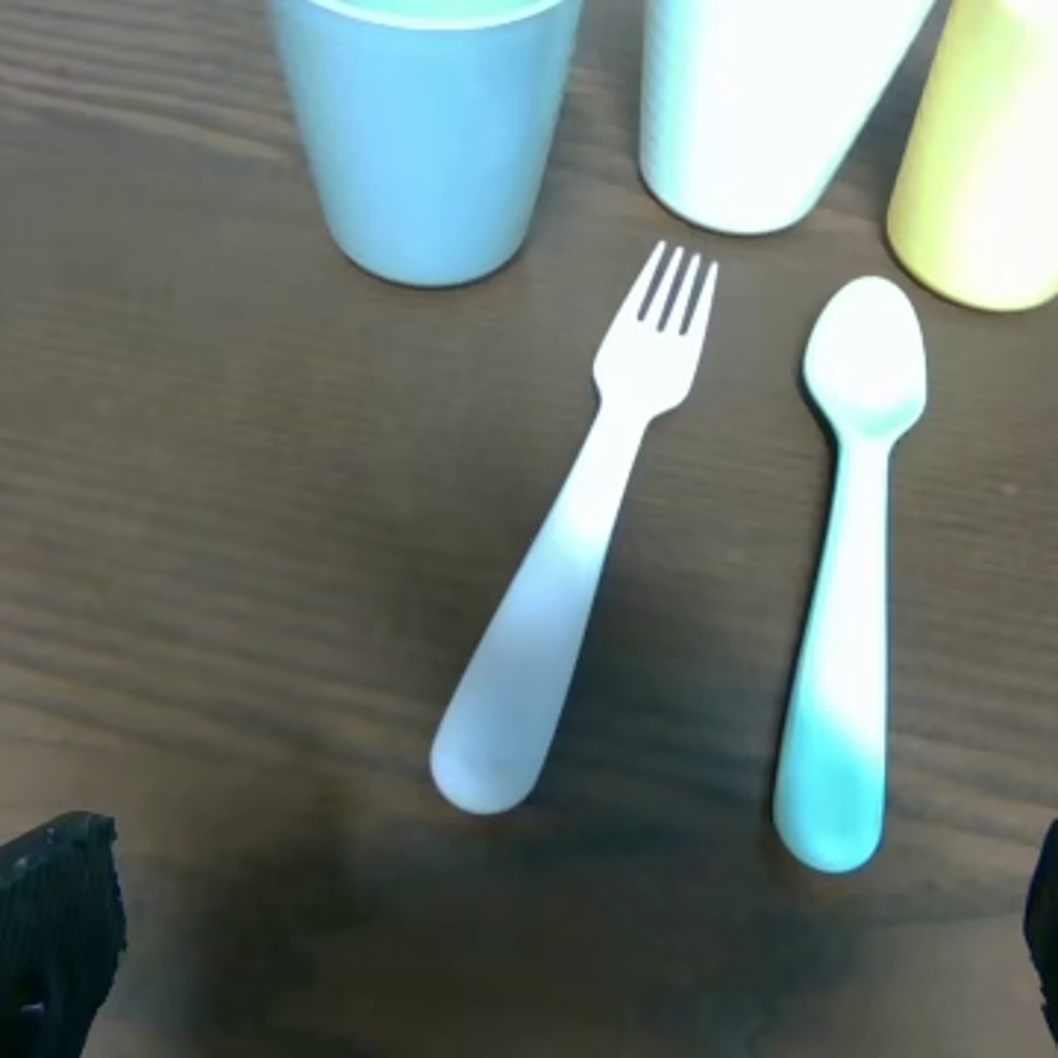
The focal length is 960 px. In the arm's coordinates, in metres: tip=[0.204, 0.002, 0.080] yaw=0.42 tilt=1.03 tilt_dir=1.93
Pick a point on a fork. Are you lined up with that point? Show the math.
Fork: pixel (492, 739)
Spot straight below the gripper: (498, 993)
Error right in the image ≈ -0.003 m
Error up in the image ≈ 0.046 m
Image right, in the arm's axes = (cos(yaw), sin(yaw)) = (cos(0.42), sin(0.42)) = (0.913, 0.408)
Image up, in the arm's axes = (-sin(yaw), cos(yaw)) = (-0.408, 0.913)
Move = error right × image right + error up × image up = -0.003 × (0.913, 0.408) + 0.046 × (-0.408, 0.913) = (-0.022, 0.041) m
Goal = tip + move = (0.204, 0.002) + (-0.022, 0.041) = (0.182, 0.043) m
Length of the move = √((-0.022)² + 0.041²) = 0.047 m
Lined up (within 0.02 m)? 0.047 ≥ 0.02, so no
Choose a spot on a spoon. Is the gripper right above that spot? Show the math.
Spoon: pixel (865, 362)
Spot straight below the gripper: (498, 993)
Error right in the image ≈ 0.091 m
Error up in the image ≈ 0.152 m
Image right, in the arm's axes = (cos(yaw), sin(yaw)) = (cos(0.42), sin(0.42)) = (0.913, 0.408)
Image up, in the arm's axes = (-sin(yaw), cos(yaw)) = (-0.408, 0.913)
Move = error right × image right + error up × image up = 0.091 × (0.913, 0.408) + 0.152 × (-0.408, 0.913) = (0.021, 0.176) m
Goal = tip + move = (0.204, 0.002) + (0.021, 0.176) = (0.225, 0.178) m
Length of the move = √(0.021² + 0.176²) = 0.177 m
Lined up (within 0.02 m)? 0.177 ≥ 0.02, so no
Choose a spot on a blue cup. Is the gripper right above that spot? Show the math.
Blue cup: pixel (427, 77)
Spot straight below the gripper: (498, 993)
Error right in the image ≈ -0.026 m
Error up in the image ≈ 0.162 m
Image right, in the arm's axes = (cos(yaw), sin(yaw)) = (cos(0.42), sin(0.42)) = (0.913, 0.408)
Image up, in the arm's axes = (-sin(yaw), cos(yaw)) = (-0.408, 0.913)
Move = error right × image right + error up × image up = -0.026 × (0.913, 0.408) + 0.162 × (-0.408, 0.913) = (-0.090, 0.137) m
Goal = tip + move = (0.204, 0.002) + (-0.090, 0.137) = (0.114, 0.139) m
Length of the move = √((-0.090)² + 0.137²) = 0.164 m
Lined up (within 0.02 m)? 0.164 ≥ 0.02, so no
